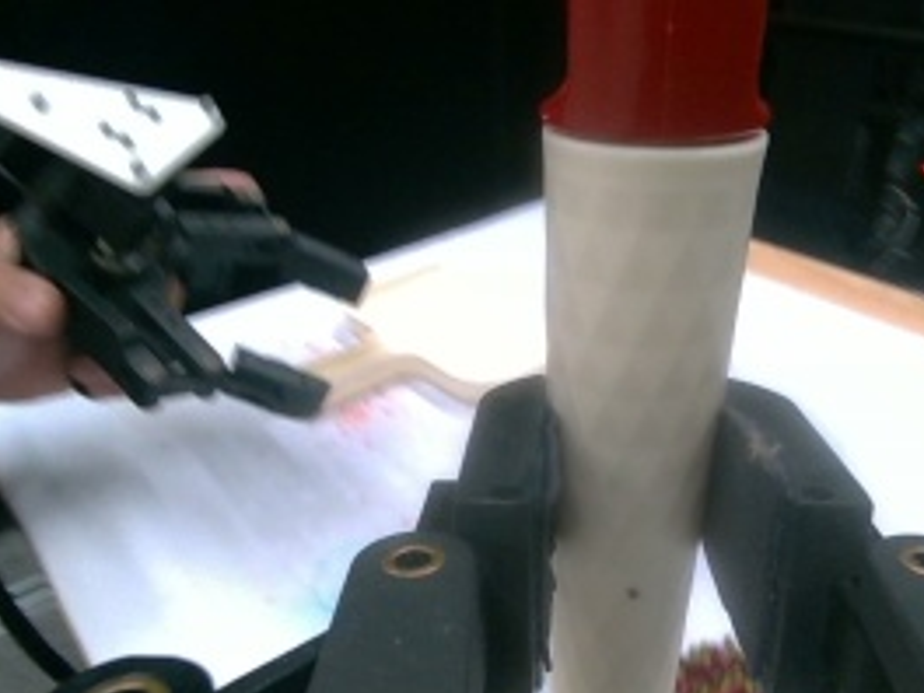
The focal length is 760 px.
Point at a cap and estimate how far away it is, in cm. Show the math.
Position in the image: (663, 61)
Endpoints: (568, 73), (757, 73)
Apparent span = 757 - 568 = 189 px
Real span ≈ 1.8 cm
Depth = focal length × real span / apparent span = 760 × 1.8 / 189 = 7.2 cm
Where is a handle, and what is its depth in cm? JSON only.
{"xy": [642, 435], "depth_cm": 8.8}
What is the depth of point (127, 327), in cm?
28.7
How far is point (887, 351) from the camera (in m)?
0.499
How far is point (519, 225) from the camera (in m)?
0.677
